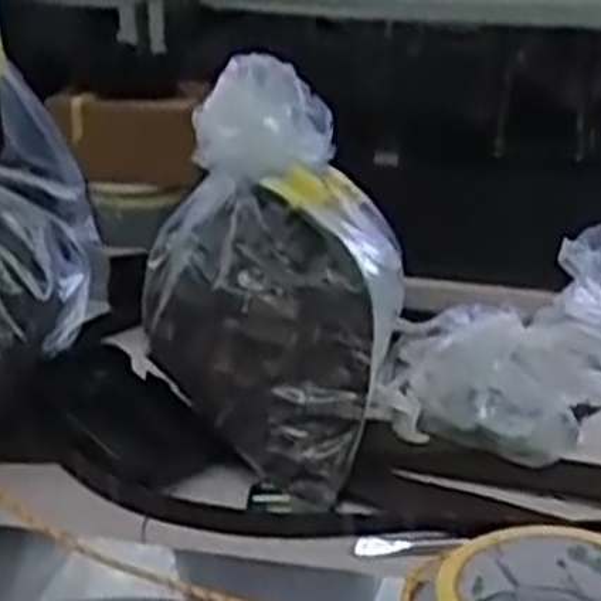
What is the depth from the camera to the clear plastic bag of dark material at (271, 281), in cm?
57.4
